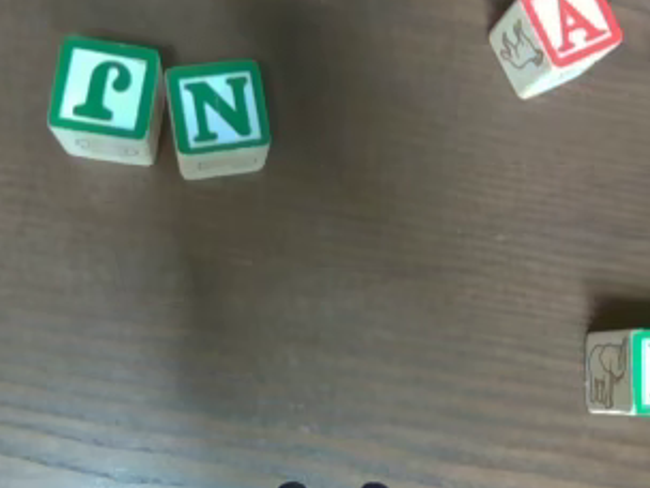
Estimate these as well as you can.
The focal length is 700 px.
Compute the depth of the surface at (x=24, y=255) in camera coordinates.
Options: 23.2 centimetres | 52.6 centimetres | 35.0 centimetres | 15.5 centimetres
23.2 centimetres
What's the range from the camera to the surface at (x=257, y=334)?
Options: 12.6 centimetres | 24.0 centimetres
24.0 centimetres
How far from the camera would you say the surface at (x=114, y=279) is?
Options: 45.1 centimetres | 23.6 centimetres
23.6 centimetres
Camera distance of the surface at (x=56, y=240)?
Options: 46.0 centimetres | 23.5 centimetres
23.5 centimetres
What distance separates the surface at (x=640, y=326) from the camera?
Options: 26.1 centimetres | 50.5 centimetres
26.1 centimetres
